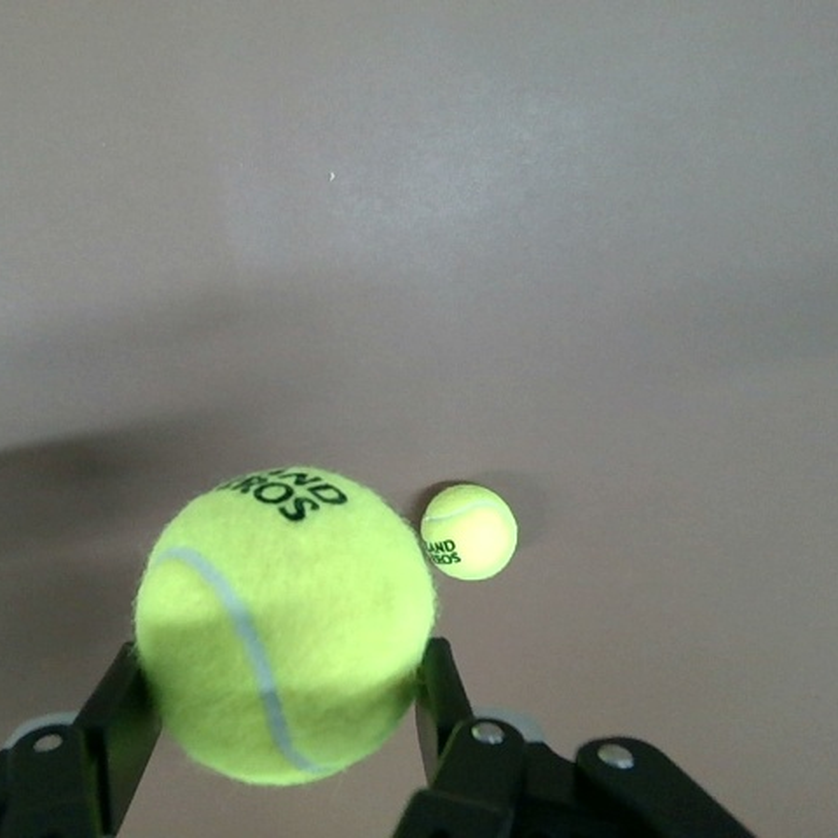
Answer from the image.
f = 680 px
The ball at 285,645 is approximately 63 mm in width.
From the look of it, the ball at 285,645 is 126 mm from the camera.
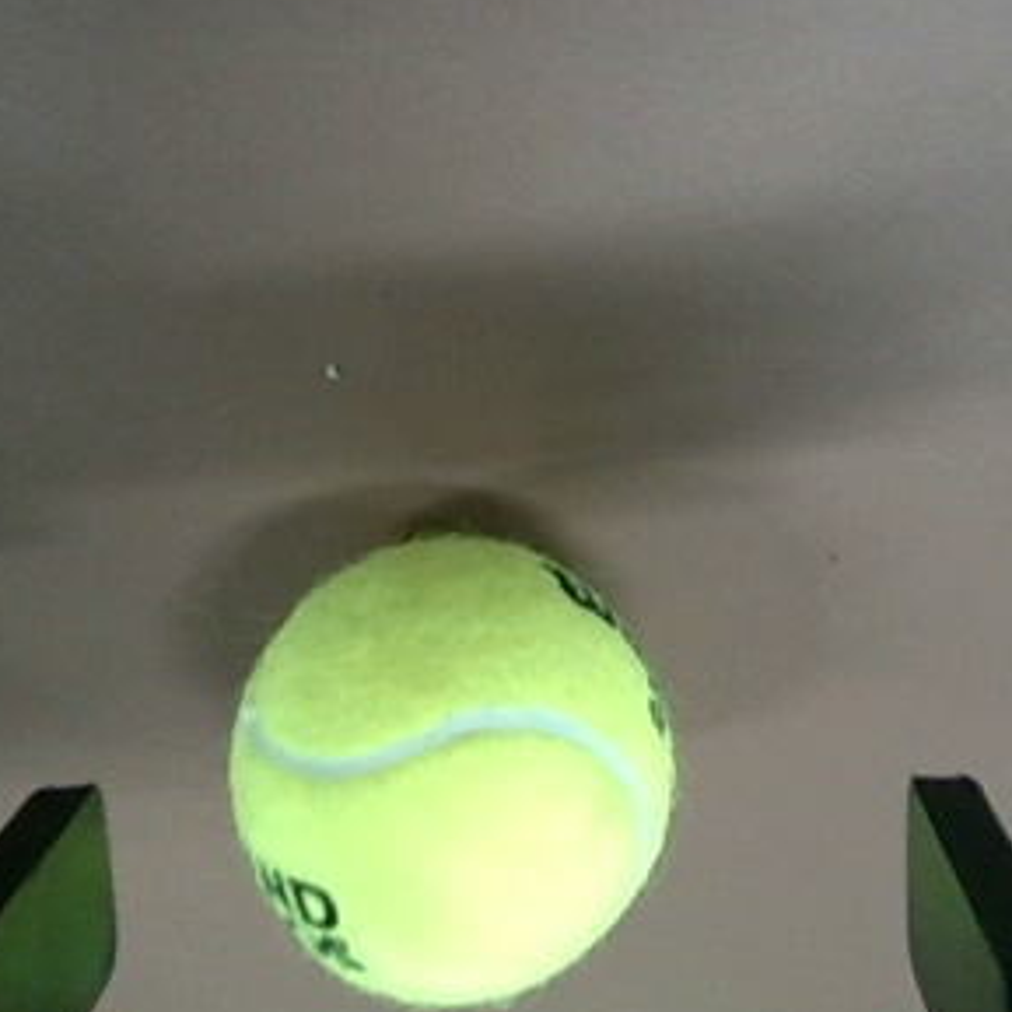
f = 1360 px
From the look of it, the ball at 456,775 is 180 mm from the camera.
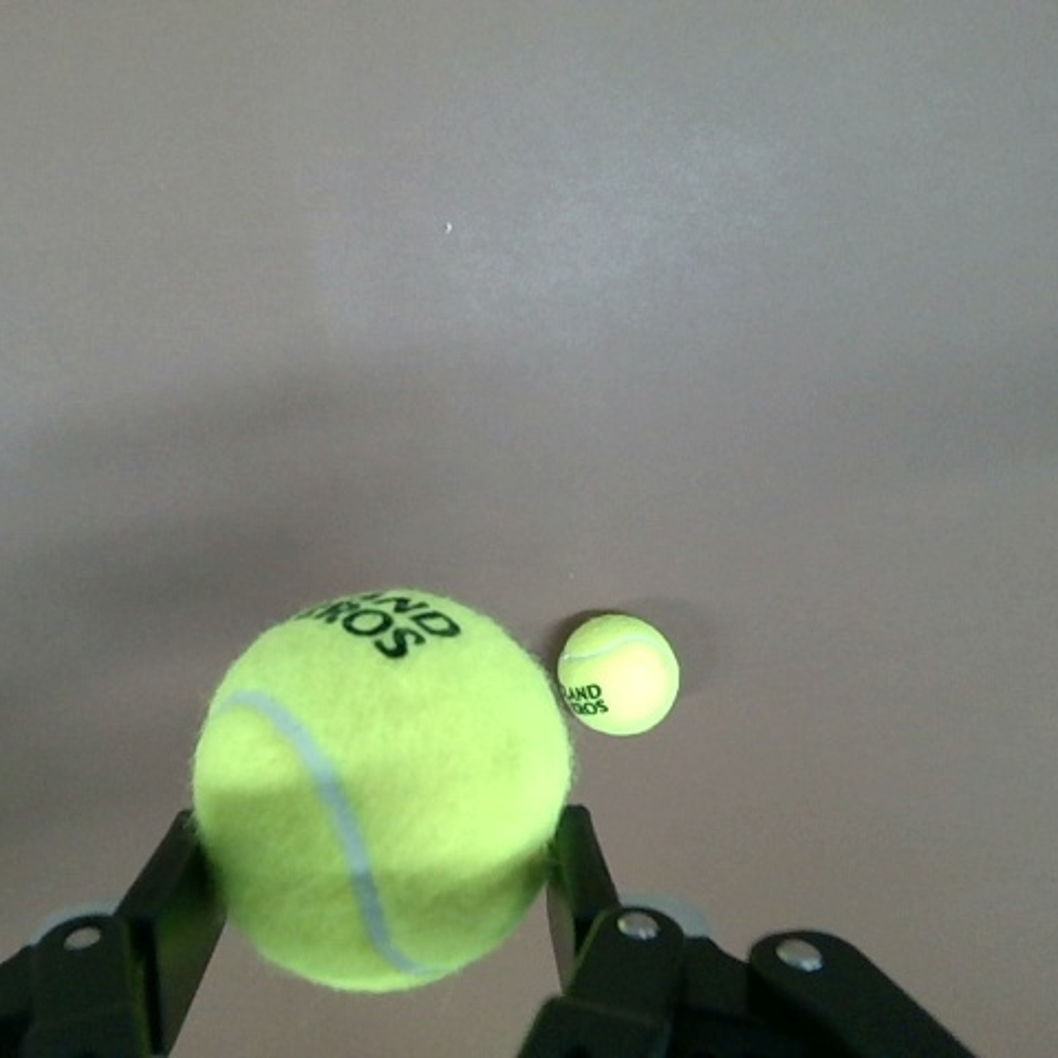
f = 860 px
From the look of it, the tennis ball at 384,790 is 129 mm from the camera.
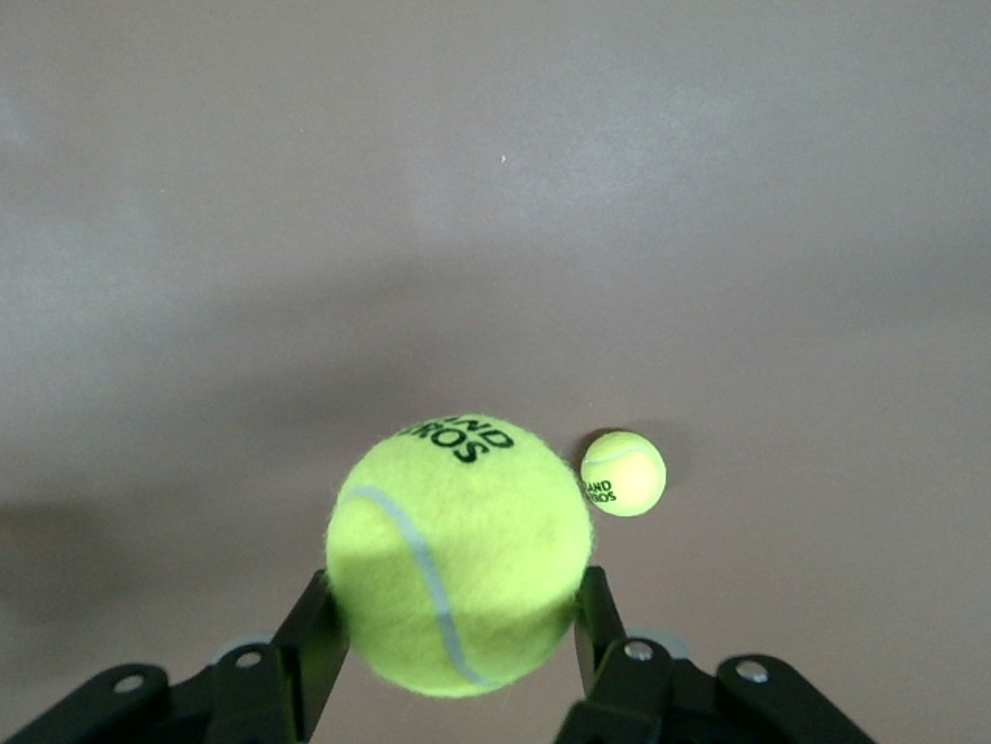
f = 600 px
From the look of it, the tennis ball at 460,552 is 127 mm from the camera.
